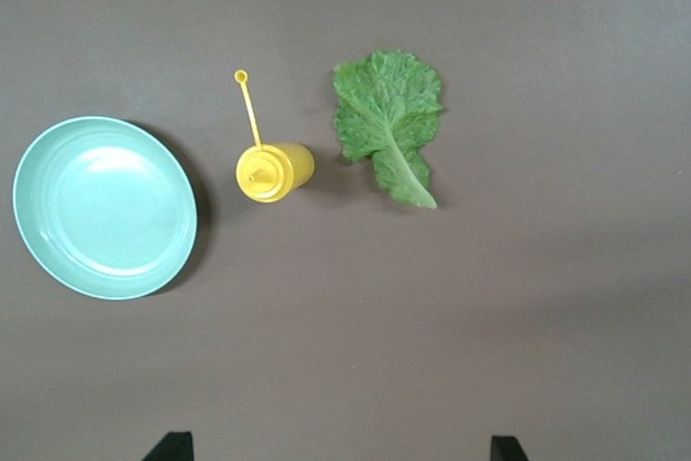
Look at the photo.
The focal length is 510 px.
If I tell you to grab whichever is farther right in the image, which do you take, the yellow squeeze bottle @ [274, 169] or the green lettuce leaf? -> the green lettuce leaf
Reading this photo right to left, which comes first, the green lettuce leaf or the yellow squeeze bottle @ [274, 169]? -> the green lettuce leaf
